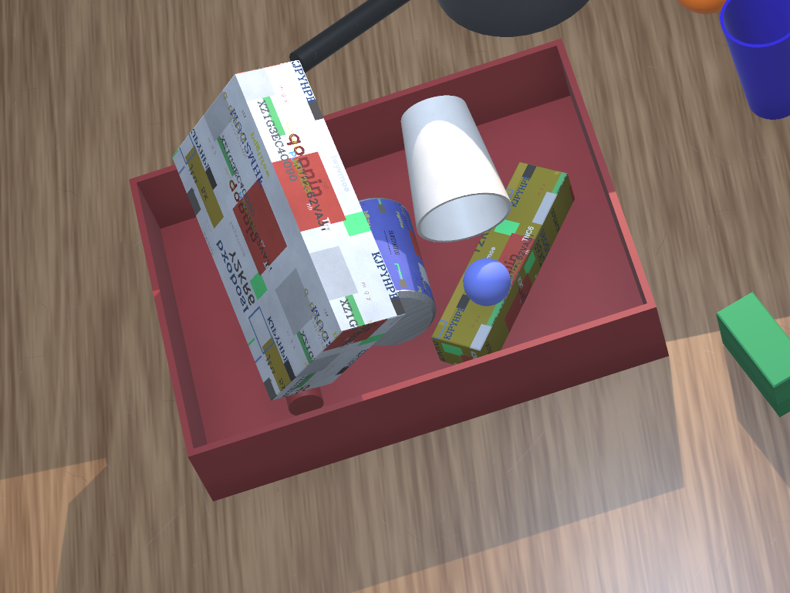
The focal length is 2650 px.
Say the depth of the cup seen at (450, 172). Reply in plain English.
=> The cup seen at (450, 172) is at a depth of 2.20 m.
What depth does the camera see point (572, 575) at? Reply in plain English.
=> The estimated depth of point (572, 575) from the camera is 2.11 m.
How far are the box seen at (286, 230) and point (334, 574) from each other? Reply in plain English.
=> The vector from the box seen at (286, 230) to point (334, 574) has a length of 0.29 m.
What's the straight distance from the ball seen at (487, 282) over to the cup seen at (450, 172)? Reply in plain English.
=> The vector from the ball seen at (487, 282) to the cup seen at (450, 172) has a length of 0.10 m.
What's the distance between point (341, 44) and point (310, 49)? Reply in plain English.
=> Taking depth into account, point (341, 44) and point (310, 49) are 0.03 m apart.
